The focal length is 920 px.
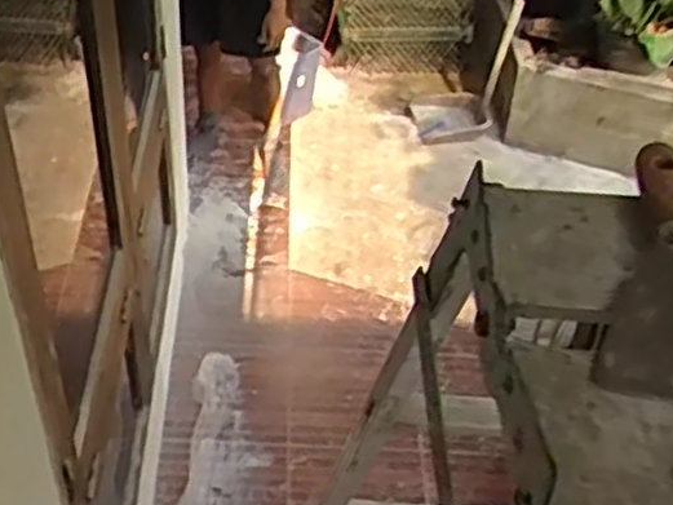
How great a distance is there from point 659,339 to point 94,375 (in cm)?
140.2

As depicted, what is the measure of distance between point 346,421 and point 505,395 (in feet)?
7.690

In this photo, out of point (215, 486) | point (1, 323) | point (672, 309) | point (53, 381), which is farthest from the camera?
point (215, 486)

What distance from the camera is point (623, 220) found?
557 mm

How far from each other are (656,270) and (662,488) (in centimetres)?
14.4

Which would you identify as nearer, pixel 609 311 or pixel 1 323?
pixel 609 311

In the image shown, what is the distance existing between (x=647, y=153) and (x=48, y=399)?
39.15 inches

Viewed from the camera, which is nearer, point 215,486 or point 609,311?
point 609,311

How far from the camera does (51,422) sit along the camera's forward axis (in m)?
1.325

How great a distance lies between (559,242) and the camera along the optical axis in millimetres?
545

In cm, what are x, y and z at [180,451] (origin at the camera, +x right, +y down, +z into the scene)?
(-44.8, 57.1, 261.1)

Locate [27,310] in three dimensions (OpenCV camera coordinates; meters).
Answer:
(-0.413, 0.078, 1.205)

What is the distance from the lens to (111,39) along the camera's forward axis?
1.842m

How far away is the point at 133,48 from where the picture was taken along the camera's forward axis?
246.1 centimetres

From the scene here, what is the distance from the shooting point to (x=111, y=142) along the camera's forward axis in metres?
1.849

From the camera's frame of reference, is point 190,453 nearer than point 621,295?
No

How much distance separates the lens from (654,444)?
0.437 m

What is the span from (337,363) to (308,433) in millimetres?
307

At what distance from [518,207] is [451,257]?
57mm

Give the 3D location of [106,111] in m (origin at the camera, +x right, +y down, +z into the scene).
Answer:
(-0.457, -0.280, 1.809)

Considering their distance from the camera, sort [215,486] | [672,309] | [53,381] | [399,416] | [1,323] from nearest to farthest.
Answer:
[672,309], [399,416], [1,323], [53,381], [215,486]

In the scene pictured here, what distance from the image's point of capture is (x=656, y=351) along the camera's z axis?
1.577ft

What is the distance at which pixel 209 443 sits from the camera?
8.682 ft
